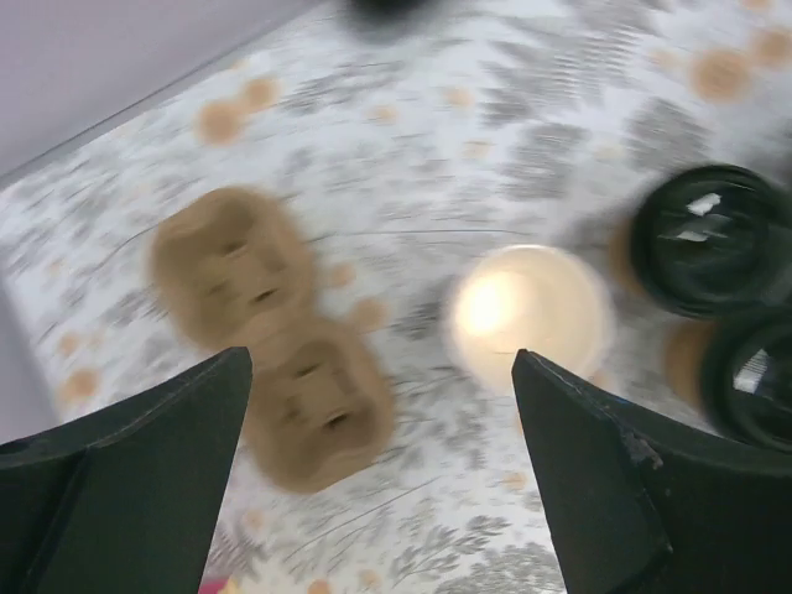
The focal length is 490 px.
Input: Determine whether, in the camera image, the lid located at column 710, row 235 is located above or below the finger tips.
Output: The lid located at column 710, row 235 appears above the finger tips in the camera image.
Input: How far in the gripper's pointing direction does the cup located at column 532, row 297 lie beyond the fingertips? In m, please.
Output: Roughly 0.096 m ahead of the tips.
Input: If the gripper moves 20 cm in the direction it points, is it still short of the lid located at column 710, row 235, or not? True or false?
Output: false
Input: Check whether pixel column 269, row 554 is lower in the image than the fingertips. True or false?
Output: True.
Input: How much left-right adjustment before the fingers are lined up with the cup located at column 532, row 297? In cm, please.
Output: 8.4 cm to the right to line up with the cup located at column 532, row 297.
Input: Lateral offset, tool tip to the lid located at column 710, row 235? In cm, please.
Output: It's 17.8 cm to the right.
